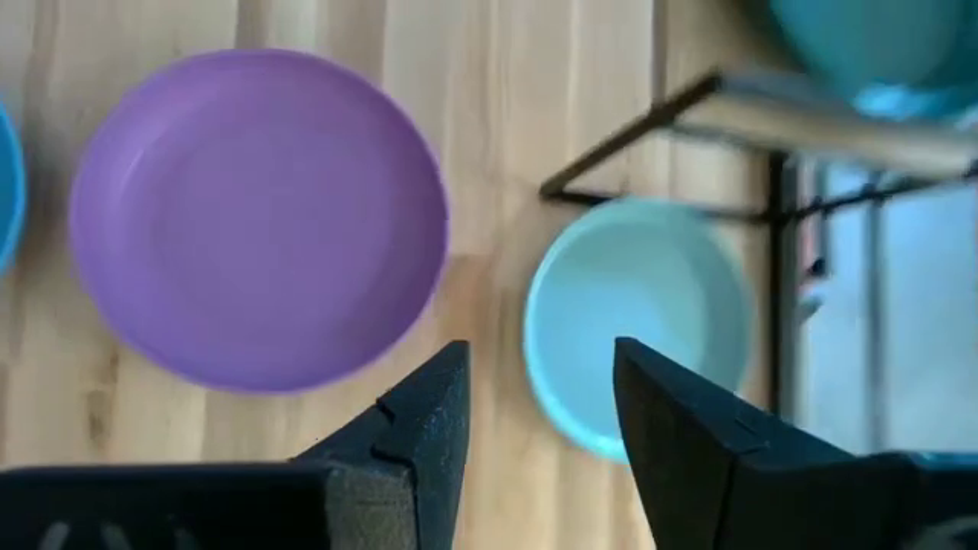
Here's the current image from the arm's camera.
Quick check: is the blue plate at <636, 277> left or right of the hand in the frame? right
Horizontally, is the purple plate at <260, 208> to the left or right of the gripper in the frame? left
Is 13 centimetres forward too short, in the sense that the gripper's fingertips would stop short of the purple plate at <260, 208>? yes
